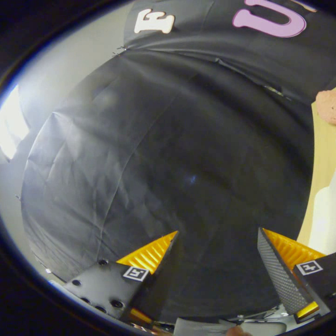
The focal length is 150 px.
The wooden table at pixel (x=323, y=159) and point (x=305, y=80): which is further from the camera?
point (x=305, y=80)
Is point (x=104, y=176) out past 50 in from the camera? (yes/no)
No
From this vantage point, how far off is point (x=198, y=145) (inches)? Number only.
20.7
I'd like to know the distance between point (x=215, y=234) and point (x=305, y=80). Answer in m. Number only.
0.897
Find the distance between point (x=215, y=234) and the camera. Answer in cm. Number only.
45.9
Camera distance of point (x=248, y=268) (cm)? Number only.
41.9
